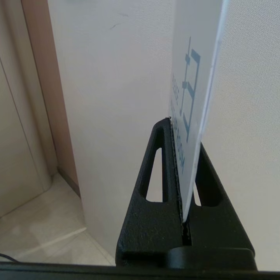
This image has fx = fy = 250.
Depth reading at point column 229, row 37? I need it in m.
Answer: roughly 0.248 metres
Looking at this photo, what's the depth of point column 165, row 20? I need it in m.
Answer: roughly 0.294 metres
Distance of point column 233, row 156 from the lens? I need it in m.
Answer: roughly 0.319 metres
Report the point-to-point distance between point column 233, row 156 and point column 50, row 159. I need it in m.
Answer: roughly 0.909 metres
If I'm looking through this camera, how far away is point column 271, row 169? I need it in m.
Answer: roughly 0.286 metres
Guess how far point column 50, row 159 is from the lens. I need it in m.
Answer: roughly 1.073 metres
